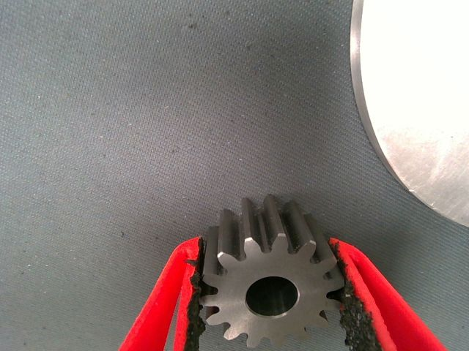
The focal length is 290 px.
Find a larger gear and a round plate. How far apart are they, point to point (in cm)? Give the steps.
Larger gear: at (271, 268), depth ~ 7.5 cm
Round plate: at (409, 47), depth ~ 7.6 cm
Gap across the image ~ 7.0 cm
Depth gap = 7.6 - 7.5 = 0.1 cm
Total distance = sqrt(gap across the image**2 + depth gap**2) = sqrt(7.0**2 + 0.1**2) = 7.0 cm
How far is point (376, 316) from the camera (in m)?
0.065
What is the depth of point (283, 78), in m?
0.086
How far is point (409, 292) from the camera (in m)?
0.119
